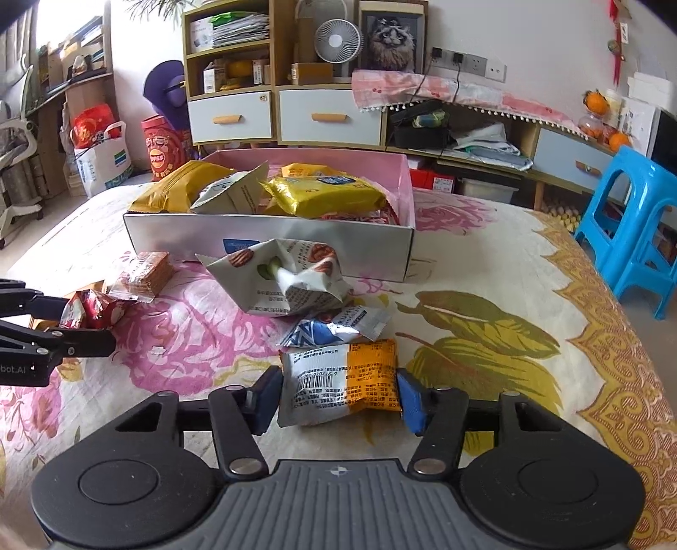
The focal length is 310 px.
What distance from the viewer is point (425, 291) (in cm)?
22.8

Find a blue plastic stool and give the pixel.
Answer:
(631,220)

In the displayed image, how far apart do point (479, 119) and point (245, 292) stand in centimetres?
114.0

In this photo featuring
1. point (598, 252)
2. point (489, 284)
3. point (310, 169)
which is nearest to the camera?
point (489, 284)

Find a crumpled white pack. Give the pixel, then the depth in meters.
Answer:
(287,279), 0.161 meters

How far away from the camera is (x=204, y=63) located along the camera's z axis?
923 millimetres

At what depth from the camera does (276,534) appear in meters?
0.04

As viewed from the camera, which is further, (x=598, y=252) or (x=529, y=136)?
(x=529, y=136)

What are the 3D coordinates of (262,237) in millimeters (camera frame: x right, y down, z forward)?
(-57, -45, 225)

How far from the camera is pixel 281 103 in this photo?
0.95 m

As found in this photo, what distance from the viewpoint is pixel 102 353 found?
0.511ft

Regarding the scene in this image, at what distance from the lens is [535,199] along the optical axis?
3.372ft

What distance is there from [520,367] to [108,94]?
7.348 feet

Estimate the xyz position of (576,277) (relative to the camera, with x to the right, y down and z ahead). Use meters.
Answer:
(0.237, -0.021, 0.251)

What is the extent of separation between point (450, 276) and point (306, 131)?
0.99m

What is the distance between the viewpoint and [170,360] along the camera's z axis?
0.17 metres

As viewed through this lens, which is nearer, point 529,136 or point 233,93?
point 529,136

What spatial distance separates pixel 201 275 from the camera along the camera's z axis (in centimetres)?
24.1

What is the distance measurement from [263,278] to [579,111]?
1.50m

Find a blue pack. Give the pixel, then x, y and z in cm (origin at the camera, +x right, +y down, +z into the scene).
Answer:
(334, 330), at (-0.3, 1.7, 16.8)
